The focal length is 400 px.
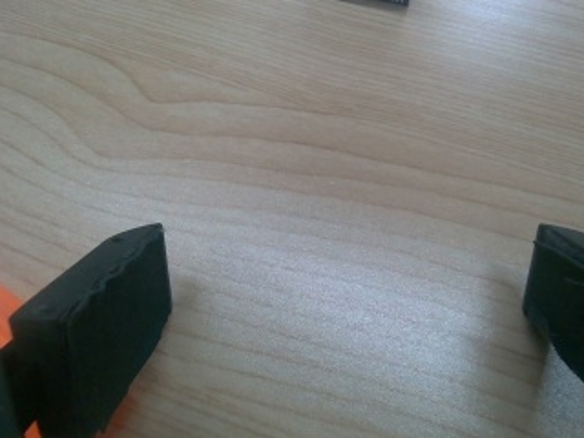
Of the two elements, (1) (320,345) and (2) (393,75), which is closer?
(1) (320,345)

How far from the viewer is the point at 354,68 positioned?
0.137 meters

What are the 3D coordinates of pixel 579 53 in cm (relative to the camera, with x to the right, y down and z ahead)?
(10.2, -5.9, 13.5)

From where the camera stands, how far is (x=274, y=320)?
0.321 feet

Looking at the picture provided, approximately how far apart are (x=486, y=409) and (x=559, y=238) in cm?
4.2

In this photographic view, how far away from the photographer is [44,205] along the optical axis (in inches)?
4.59

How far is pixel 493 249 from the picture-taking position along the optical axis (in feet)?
0.340

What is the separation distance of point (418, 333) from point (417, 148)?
0.183ft

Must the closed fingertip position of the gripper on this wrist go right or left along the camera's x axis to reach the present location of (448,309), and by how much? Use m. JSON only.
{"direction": "right", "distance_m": 0.025}

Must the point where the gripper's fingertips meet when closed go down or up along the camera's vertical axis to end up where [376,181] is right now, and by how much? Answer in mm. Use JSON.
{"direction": "up", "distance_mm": 17}

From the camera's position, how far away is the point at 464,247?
104 mm

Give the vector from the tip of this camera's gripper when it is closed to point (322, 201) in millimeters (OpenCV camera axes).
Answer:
(-6, -11, 1)

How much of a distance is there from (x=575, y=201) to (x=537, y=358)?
4.8cm

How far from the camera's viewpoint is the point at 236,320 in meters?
0.098

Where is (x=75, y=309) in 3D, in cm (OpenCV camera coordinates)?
(-3.1, 1.3, 5.8)

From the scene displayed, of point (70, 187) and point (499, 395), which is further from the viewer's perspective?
point (70, 187)

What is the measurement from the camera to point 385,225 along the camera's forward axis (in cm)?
10.8

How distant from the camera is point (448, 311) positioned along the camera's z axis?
0.097 metres

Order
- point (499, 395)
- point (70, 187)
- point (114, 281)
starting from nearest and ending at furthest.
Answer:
point (114, 281), point (499, 395), point (70, 187)

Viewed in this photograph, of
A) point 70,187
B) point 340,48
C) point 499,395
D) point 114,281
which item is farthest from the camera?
point 340,48

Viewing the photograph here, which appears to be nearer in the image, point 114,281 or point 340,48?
point 114,281

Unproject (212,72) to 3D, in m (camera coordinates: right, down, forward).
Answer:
(-0.027, -0.051, 0.139)

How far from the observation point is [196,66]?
0.460ft

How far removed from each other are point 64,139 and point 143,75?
0.111 feet

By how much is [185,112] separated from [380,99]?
2.52 inches

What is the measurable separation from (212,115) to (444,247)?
8.2 cm

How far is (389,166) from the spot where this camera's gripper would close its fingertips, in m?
0.027
